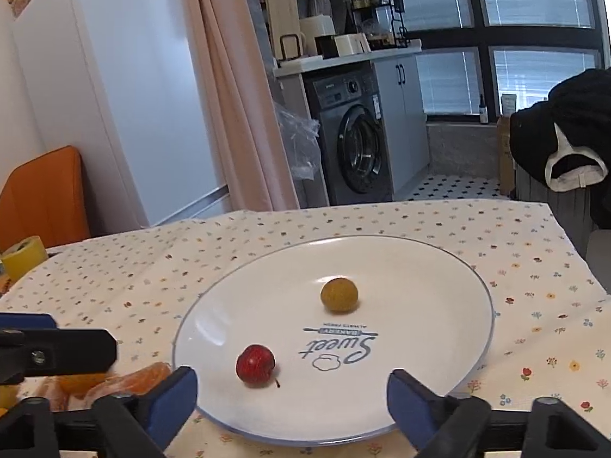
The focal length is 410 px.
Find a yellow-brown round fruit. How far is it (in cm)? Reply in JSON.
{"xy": [338, 294], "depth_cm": 29.5}
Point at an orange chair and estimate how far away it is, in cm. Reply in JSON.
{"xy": [41, 202], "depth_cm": 111.3}
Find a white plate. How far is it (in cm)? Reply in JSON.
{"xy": [430, 266], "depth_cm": 29.1}
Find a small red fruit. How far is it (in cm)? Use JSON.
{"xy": [255, 364], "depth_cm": 24.6}
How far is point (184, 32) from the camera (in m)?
1.048
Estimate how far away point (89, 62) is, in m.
0.868
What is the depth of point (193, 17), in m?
1.042
